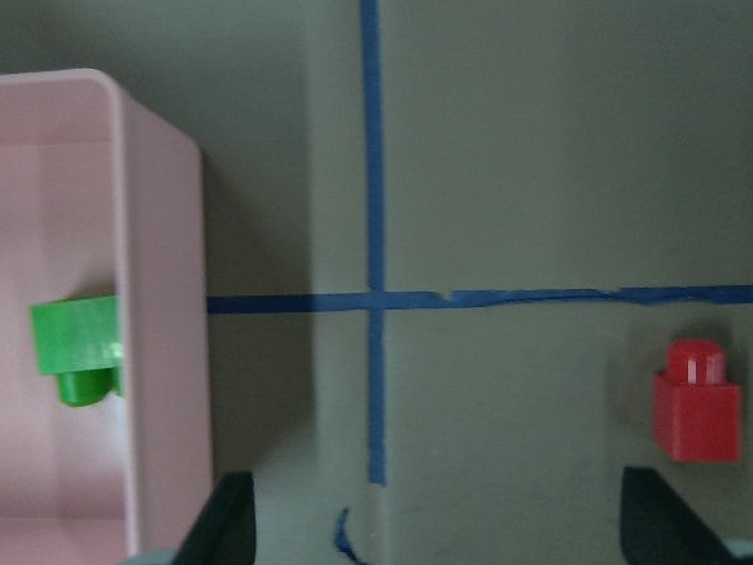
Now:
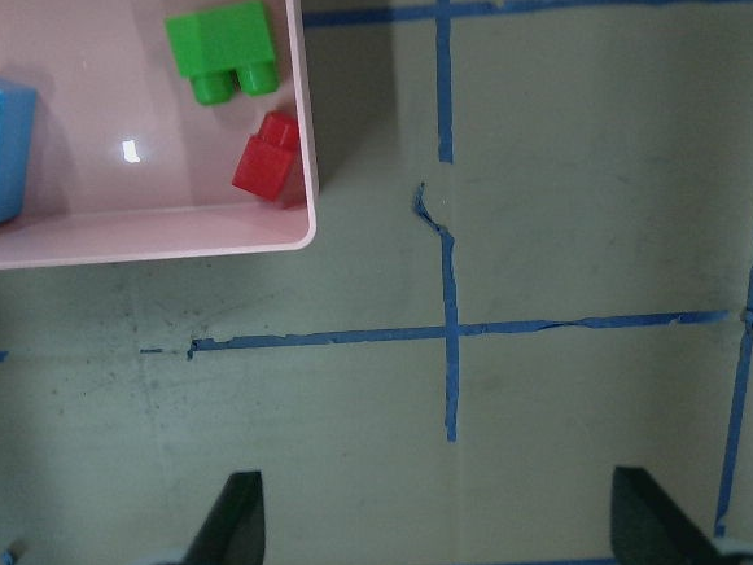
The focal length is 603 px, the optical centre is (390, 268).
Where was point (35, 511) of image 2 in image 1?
out of view
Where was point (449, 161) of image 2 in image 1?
[380, 483]
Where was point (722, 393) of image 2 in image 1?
out of view
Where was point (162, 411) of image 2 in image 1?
out of view
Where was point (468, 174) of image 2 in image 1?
[407, 501]
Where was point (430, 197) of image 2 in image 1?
[356, 528]
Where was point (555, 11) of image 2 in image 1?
[515, 308]
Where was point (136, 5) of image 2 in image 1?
[16, 281]
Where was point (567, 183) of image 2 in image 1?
[539, 522]
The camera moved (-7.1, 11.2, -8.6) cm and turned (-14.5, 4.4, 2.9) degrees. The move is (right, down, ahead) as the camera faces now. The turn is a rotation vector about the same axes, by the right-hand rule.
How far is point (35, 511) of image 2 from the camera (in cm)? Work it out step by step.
Same point in image 1: out of view, so can't triangulate
Estimated depth ≈ 53.3 cm
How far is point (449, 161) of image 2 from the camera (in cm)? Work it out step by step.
Same point in image 1: (380, 483)
Lens distortion: small
Corrected for the turn = (380, 483) rotated by (14.5, -4.4, -2.9) degrees = (342, 324)
Shift in y = 324 − 161 = 163 px
Pixels from centre = 324 − 268 = 56 px
Depth = (focal length × move down − pixels from centre × move ahead) ÷ shift = (603 × 11.2 − 56 × (-8.6)) ÷ 163 = (6753.6 − (-481.6)) ÷ 163 = 7235.2 ÷ 163 = 44.4 cm
